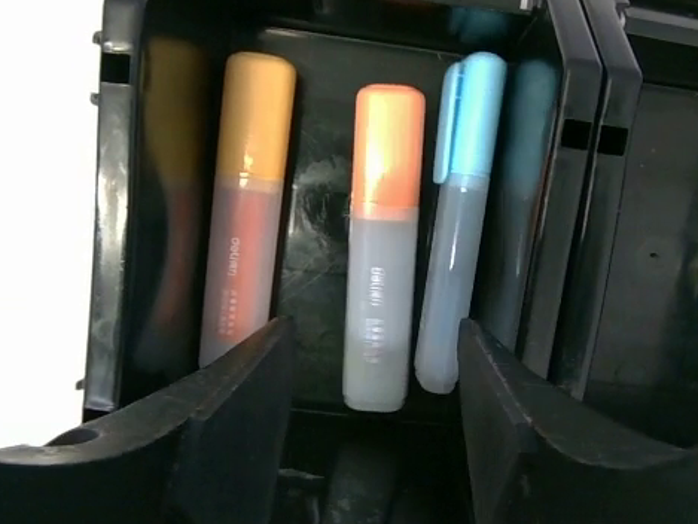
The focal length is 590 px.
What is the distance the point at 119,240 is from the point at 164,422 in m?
0.077

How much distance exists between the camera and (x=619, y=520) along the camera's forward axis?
0.048 meters

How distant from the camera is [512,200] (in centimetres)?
16.7

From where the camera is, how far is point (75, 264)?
229 millimetres

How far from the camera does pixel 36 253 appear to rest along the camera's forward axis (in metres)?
0.228

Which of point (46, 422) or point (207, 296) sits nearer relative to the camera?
point (207, 296)

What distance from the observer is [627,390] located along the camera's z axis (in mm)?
228

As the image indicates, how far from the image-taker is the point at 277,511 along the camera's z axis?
167 mm

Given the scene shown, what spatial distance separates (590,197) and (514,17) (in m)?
0.064

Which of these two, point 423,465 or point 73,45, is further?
point 73,45

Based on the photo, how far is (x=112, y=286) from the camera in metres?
0.151

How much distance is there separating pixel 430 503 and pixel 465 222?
9.0 cm

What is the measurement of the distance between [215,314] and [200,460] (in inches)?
5.28

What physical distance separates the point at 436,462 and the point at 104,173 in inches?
5.37

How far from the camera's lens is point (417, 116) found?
19.8 centimetres

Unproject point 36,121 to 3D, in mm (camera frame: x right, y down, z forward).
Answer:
(-113, -51, 220)

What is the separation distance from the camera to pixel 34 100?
0.219m

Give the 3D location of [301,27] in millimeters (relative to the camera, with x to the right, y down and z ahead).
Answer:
(-16, -82, 205)

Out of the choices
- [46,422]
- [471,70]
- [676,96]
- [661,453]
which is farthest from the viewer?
[46,422]

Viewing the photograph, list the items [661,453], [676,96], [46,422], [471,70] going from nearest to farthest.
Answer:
1. [661,453]
2. [471,70]
3. [676,96]
4. [46,422]

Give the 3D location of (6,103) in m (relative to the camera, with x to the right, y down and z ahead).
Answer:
(-0.123, -0.057, 0.219)

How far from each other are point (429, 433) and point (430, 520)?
0.051m

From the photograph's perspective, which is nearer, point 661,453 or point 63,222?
point 661,453
